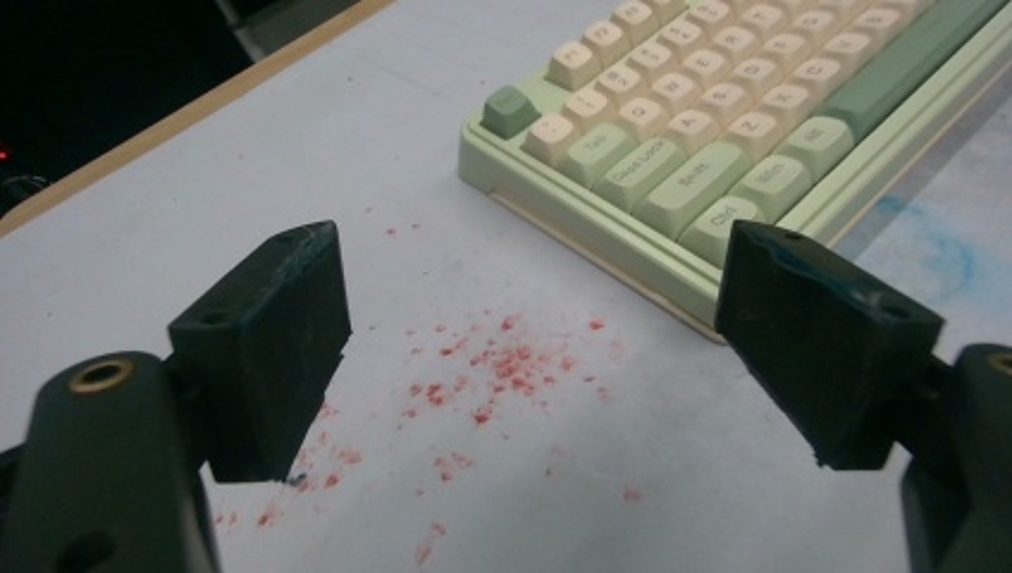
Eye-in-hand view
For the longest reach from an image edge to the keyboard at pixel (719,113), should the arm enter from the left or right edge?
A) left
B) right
A
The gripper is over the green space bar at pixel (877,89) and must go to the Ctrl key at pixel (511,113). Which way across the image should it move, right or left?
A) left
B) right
A
